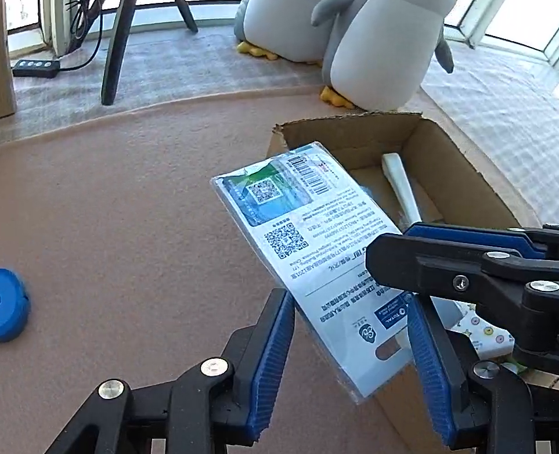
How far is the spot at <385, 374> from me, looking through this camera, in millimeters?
It's about 118 millimeters away.
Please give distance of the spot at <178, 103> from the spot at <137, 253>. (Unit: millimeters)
Around 171 millimeters, point to point.
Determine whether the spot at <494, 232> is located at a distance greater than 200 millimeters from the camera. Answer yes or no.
no
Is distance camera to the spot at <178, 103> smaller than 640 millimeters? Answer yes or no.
yes
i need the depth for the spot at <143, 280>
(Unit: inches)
It's roughly 9.1 inches from the lens.
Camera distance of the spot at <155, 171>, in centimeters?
Around 28.6 centimeters.
